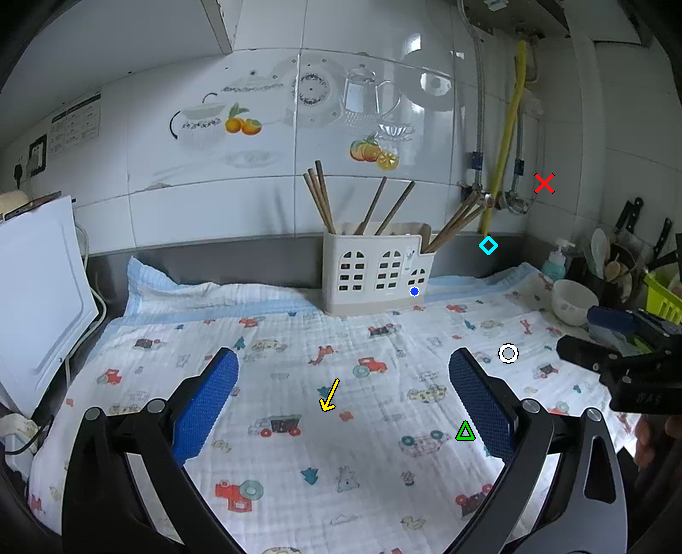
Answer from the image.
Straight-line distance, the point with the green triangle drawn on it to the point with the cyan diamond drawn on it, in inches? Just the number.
19.2
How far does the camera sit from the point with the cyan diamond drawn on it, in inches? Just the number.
23.0
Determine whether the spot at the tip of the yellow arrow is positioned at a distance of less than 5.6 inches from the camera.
no
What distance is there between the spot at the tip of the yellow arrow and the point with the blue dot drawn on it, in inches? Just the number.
10.9
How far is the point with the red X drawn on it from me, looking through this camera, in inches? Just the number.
21.3
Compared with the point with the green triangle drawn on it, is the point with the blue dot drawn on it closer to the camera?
no
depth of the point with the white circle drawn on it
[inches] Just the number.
13.5
